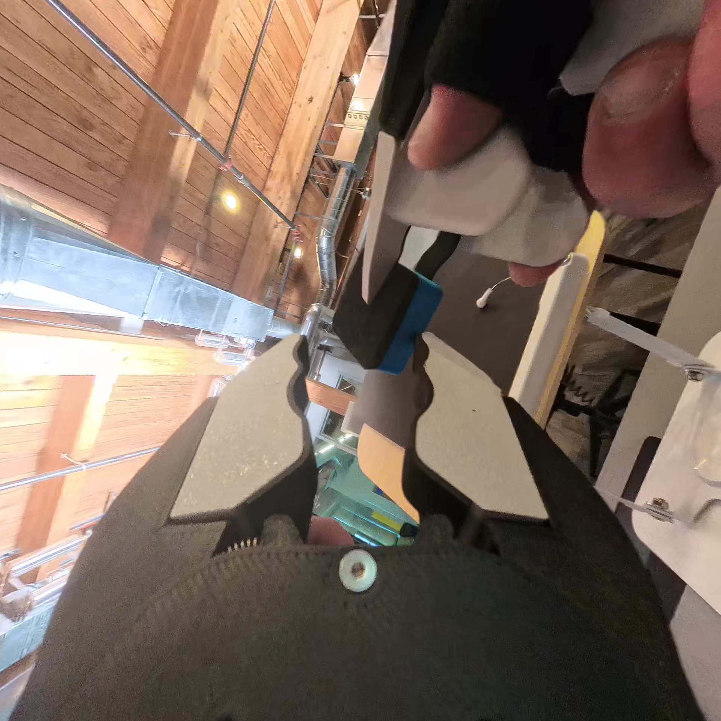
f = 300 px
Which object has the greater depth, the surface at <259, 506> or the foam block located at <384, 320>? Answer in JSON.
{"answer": "foam block located at <384, 320>"}
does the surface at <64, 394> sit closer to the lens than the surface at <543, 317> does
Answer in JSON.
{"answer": false}
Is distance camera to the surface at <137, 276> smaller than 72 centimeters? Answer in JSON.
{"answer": false}
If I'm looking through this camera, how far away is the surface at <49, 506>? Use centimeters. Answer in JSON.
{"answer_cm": 217}
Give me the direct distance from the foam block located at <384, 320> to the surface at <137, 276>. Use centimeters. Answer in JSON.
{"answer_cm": 190}
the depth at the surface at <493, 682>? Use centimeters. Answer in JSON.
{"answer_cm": 4}
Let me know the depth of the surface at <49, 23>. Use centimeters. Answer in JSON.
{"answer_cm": 158}
